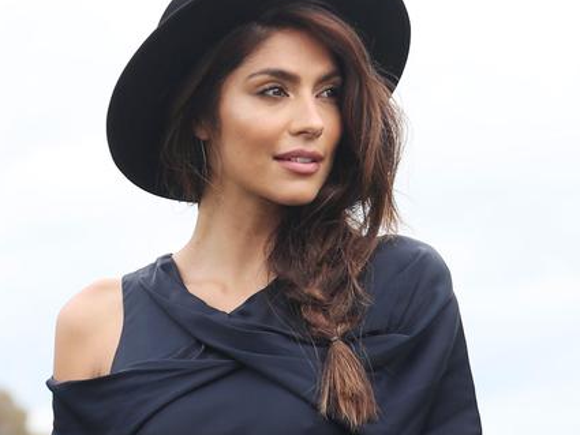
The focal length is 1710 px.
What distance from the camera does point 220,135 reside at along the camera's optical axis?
3793 mm

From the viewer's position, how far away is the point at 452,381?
3.58 metres

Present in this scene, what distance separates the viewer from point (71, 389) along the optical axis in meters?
3.82

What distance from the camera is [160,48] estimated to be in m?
3.83

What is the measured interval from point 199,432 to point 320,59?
2.74ft

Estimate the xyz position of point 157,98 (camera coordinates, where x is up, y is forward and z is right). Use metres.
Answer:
(0.27, 3.94, -0.30)

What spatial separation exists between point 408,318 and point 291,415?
0.35 m

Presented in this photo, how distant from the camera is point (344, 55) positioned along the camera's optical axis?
368cm

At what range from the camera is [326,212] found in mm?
3757

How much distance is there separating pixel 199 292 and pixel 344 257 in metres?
0.36

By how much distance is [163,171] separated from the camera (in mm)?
4045

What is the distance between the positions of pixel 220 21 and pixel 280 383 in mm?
813

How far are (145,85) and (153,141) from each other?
0.17m

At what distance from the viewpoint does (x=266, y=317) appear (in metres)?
3.68

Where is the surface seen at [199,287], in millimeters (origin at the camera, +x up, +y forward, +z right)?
(-157, 3856, -203)

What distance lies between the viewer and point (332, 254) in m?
3.73

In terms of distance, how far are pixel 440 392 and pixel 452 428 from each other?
86 mm

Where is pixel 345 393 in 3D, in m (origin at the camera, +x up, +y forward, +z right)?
(-0.36, 3.44, 0.11)
